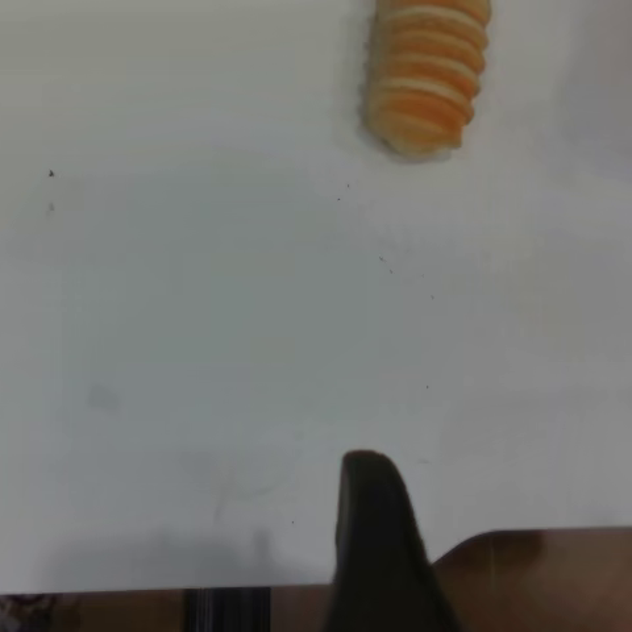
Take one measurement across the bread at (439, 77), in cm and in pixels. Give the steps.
True span ~ 6.5 cm
Opposite edges: (366, 71), (480, 81)
Span in the image = sqrt((480 - 366)**2 + (81 - 71)**2) = 114 px
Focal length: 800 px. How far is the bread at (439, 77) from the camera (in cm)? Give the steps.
Depth = focal length * true span / span in the image = 800 * 6.5 / 114 = 45.6 cm
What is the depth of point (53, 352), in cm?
44.5
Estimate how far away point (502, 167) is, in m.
0.480
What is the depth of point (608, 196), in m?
0.477
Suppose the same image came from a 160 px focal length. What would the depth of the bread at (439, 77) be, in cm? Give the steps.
Depth = focal length * true span / span in the image = 160 * 6.5 / 114 = 9.1 cm
